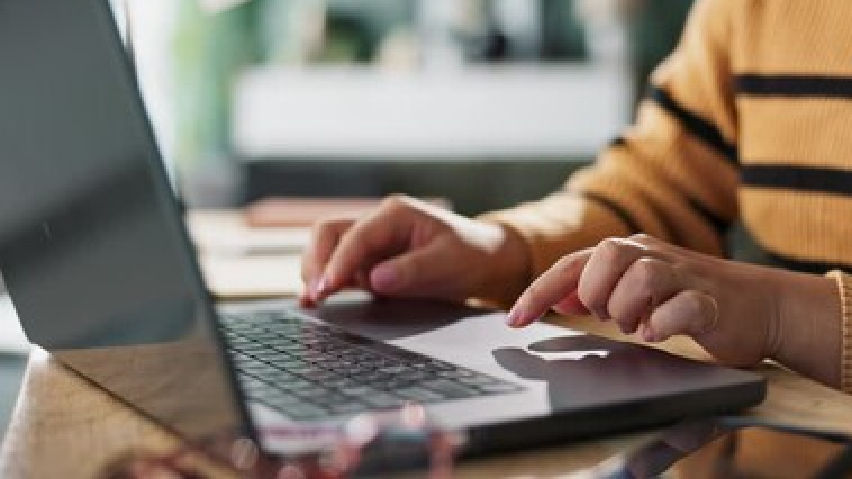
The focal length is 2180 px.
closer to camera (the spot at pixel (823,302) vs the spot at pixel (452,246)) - the spot at pixel (823,302)
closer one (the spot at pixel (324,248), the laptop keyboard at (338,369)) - the laptop keyboard at (338,369)
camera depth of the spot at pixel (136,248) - 34.7 inches
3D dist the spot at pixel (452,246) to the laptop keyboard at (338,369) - 11.4 inches
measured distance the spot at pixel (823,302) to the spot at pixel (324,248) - 12.8 inches
